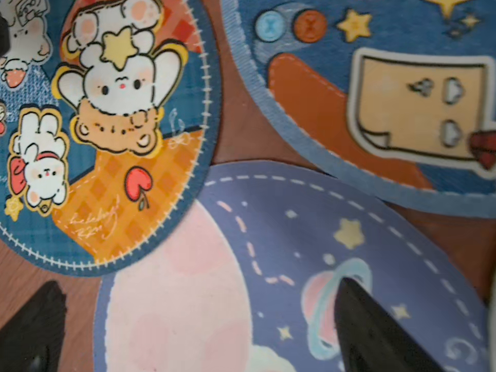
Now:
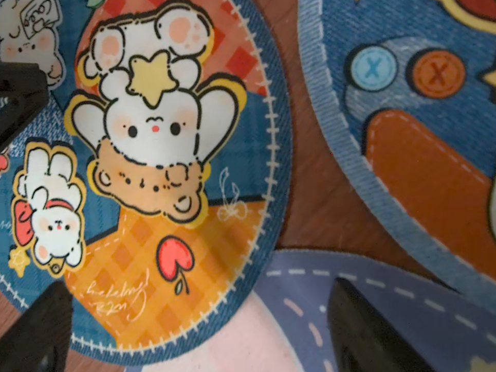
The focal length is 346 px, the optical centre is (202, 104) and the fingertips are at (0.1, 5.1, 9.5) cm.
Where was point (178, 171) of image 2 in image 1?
[140, 116]
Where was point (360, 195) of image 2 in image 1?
[266, 117]
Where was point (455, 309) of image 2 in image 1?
[329, 187]
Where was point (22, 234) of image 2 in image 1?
[16, 185]
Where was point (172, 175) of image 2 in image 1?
[135, 119]
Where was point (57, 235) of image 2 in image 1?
[45, 181]
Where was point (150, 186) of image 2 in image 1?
[119, 130]
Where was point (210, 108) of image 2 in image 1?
[162, 65]
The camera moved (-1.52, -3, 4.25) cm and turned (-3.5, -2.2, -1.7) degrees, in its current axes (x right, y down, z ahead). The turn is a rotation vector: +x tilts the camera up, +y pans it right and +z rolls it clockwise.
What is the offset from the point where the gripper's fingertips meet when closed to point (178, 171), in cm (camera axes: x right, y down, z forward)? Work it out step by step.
Match in image 1: (140, 116)
Lens distortion: small
Corrected for the turn = (140, 116) rotated by (3.5, 2.2, 1.7) degrees = (154, 93)
Disparity in y = 93 - 171 = -78 px
Pixels from centre = 93 - 104 = -11 px
Depth = (focal length * move down - pixels from centre * move ahead) / disparity = (346 * (-3) - (-11) * 4.25) / (-78) = (-1038 - (-46.75)) / (-78) = -991.25 / (-78) = 12.7 cm
Right of the camera ~ -0.9 cm
Down from the camera ~ 2.3 cm
From the fingertips = (right, down, depth) - fingertips = (-0.9, 2.3, 12.7) - (0.1, 5.1, 9.5) = (-1.0, -2.8, 3.2) cm
Between the fingers? no
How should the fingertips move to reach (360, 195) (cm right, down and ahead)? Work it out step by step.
Match in image 1: (266, 117)
Lens distortion: small
Corrected for the turn = (266, 117) rotated by (3.5, 2.2, 1.7) degrees = (280, 98)
Disparity in y = 98 - 195 = -97 px
Pixels from centre = 98 - 104 = -6 px
Depth = (focal length * move down - pixels from centre * move ahead) / disparity = (346 * (-3) - (-6) * 4.25) / (-97) = (-1038 - (-25.5)) / (-97) = -1012.5 / (-97) = 10.4 cm
Right of the camera ~ 4.8 cm
Down from the camera ~ 2.5 cm
From the fingertips = (right, down, depth) - fingertips = (4.8, 2.5, 10.4) - (0.1, 5.1, 9.5) = (4.7, -2.6, 0.9) cm
Between the fingers? no
